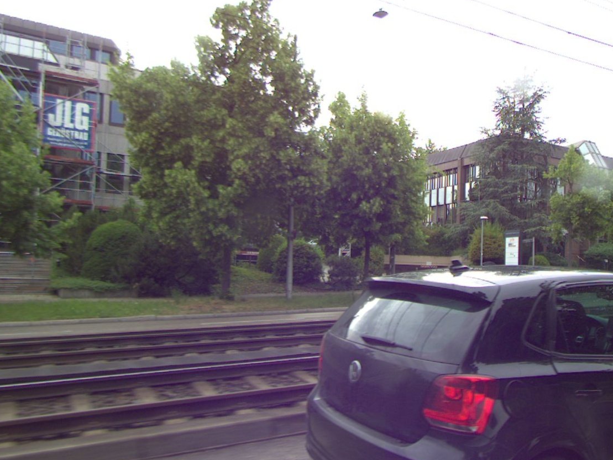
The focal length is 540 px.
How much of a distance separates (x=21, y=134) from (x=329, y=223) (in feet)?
37.6

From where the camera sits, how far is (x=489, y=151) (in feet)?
137

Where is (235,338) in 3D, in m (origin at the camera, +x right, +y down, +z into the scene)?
(-1.33, 1.97, 10.27)

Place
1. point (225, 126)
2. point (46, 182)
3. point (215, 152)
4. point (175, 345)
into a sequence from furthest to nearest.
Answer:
1. point (215, 152)
2. point (225, 126)
3. point (46, 182)
4. point (175, 345)

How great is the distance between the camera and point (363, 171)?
21.5 metres

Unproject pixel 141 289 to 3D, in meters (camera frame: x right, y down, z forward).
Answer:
(-6.70, 2.35, 22.71)

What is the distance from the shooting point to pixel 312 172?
19.1 m

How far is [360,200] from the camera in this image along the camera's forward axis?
21195mm

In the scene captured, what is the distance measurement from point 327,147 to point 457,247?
2567 centimetres

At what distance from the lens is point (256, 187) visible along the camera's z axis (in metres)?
21.5

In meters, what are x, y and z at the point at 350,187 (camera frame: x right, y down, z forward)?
(1.89, -1.74, 22.99)

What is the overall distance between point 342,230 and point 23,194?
453 inches

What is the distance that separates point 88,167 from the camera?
31.5 meters

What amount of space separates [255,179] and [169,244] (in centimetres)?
661

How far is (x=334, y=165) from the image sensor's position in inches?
944

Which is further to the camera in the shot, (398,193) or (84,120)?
(84,120)

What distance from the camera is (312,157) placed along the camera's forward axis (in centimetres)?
1962

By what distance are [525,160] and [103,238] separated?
3208 cm

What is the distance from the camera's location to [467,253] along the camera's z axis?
3933 centimetres

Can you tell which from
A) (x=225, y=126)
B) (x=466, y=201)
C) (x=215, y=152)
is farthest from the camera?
(x=466, y=201)

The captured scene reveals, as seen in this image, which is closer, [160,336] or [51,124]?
[160,336]

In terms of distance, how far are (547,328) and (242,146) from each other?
54.6 feet

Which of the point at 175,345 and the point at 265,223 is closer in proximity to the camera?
the point at 175,345
